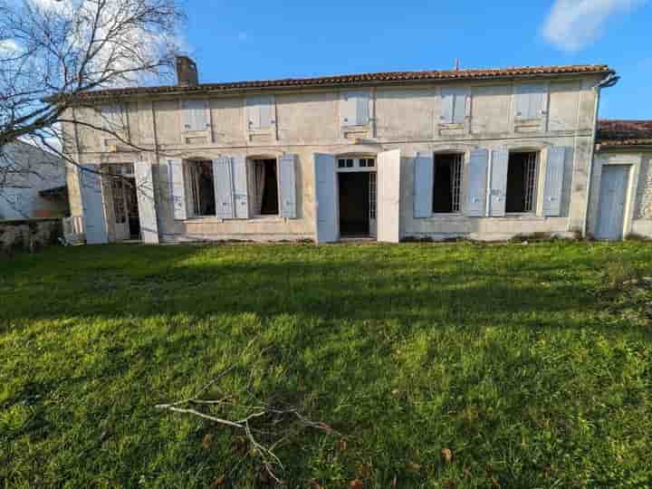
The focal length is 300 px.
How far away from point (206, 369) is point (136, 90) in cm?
857

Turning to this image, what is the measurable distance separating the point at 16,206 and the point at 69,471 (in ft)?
48.1

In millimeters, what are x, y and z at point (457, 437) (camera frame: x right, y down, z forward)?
(802, 1177, 1803)

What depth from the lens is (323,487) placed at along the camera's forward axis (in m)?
1.54

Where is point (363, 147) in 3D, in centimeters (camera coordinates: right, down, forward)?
(104, -268, 816)

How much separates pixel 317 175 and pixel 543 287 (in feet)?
18.6

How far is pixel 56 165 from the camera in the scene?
5.88 meters

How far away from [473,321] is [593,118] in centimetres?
781

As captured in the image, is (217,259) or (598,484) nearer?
(598,484)

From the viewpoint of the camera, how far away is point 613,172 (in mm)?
7727

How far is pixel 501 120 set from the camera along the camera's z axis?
304 inches

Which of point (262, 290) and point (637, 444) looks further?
point (262, 290)

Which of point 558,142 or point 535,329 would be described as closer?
point 535,329

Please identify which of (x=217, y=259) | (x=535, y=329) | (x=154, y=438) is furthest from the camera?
(x=217, y=259)

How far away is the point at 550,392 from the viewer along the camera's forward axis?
2.15m

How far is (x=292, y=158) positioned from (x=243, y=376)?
689 cm

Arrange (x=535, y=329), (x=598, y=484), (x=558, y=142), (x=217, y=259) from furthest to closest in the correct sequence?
(x=558, y=142) > (x=217, y=259) > (x=535, y=329) > (x=598, y=484)

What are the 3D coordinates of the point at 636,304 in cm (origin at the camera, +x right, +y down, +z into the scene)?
(352, 68, 336)

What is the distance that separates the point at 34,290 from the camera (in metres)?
4.60

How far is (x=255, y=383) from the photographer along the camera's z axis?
2303 millimetres

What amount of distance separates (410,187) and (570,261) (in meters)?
3.93

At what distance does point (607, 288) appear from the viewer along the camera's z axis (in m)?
3.94

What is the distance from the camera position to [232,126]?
8.41 meters
